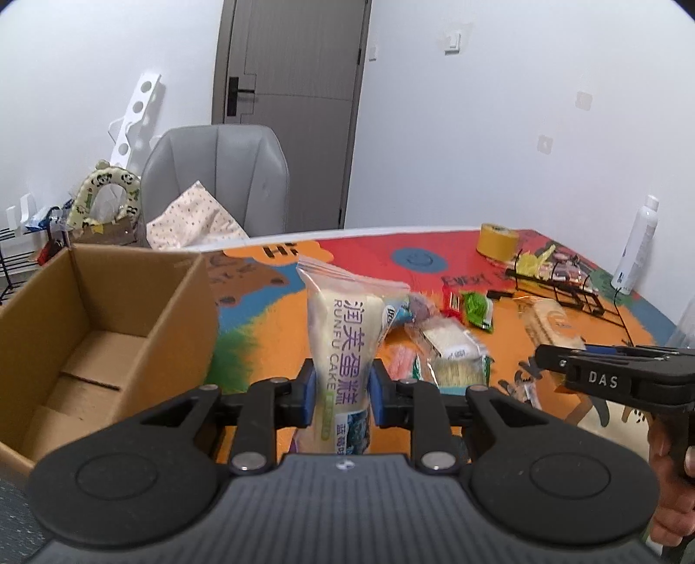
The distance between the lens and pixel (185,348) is 7.7 inches.
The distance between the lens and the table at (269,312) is 13.9 inches.
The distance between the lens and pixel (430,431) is 2.9 inches.
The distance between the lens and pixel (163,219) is 32.2 inches.
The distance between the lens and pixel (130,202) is 49.5 inches.
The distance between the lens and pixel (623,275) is 20.5 inches.
